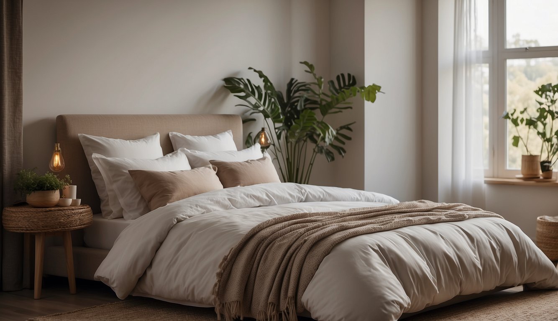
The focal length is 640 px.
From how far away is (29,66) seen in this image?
165 inches

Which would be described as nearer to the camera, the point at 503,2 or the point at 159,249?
the point at 159,249

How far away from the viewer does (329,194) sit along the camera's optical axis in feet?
14.5

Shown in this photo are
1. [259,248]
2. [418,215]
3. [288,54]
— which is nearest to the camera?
[259,248]

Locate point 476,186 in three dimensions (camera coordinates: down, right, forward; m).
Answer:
(0.27, 2.05, 6.64)

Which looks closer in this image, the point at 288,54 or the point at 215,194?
the point at 215,194

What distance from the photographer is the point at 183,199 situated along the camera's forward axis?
3986 mm

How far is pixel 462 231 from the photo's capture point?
3564 mm

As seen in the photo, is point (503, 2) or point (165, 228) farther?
point (503, 2)

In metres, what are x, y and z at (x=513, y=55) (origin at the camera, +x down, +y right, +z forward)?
(-1.09, 2.43, 6.63)

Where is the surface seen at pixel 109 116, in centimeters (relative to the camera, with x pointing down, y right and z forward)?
(-31, -121, 456)

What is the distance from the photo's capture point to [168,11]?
5180mm

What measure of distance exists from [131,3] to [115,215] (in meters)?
1.70

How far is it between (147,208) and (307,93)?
2580 millimetres

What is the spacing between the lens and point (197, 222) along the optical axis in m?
3.48

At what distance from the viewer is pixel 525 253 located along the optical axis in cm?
376

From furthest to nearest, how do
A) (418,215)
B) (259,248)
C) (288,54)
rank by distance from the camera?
1. (288,54)
2. (418,215)
3. (259,248)

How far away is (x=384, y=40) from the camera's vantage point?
6441mm

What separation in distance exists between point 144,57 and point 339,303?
2.94 meters

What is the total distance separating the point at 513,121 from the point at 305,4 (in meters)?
2.38

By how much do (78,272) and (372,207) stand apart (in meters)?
1.92

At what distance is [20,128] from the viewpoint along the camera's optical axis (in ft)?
13.2

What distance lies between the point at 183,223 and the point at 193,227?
11cm
